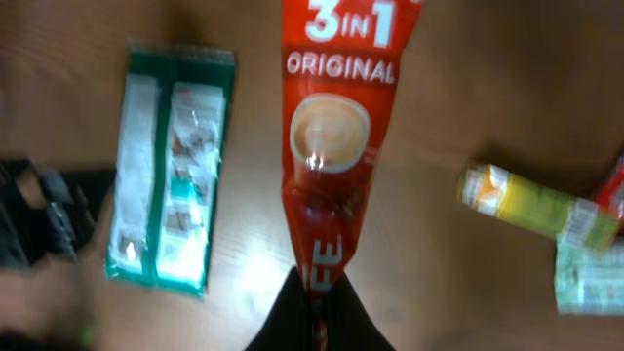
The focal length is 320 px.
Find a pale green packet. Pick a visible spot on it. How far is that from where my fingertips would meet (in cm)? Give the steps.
Where the fingertips would meet: pixel (308, 290), depth ≈ 9.5 cm
Pale green packet: pixel (180, 79), depth ≈ 38.0 cm
Ahead = object depth - fingertip depth = 38.0 - 9.5 = 28.5 cm
Right of the fingertips ≈ -15.5 cm
Down from the fingertips ≈ -14.9 cm
Straight-line distance = √(ahead² + right² + down²) = √(28.5² + (-15.5)² + (-14.9)²) = 35.7 cm
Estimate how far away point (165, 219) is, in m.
0.399
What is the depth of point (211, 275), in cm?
41.4
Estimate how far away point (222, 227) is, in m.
0.405
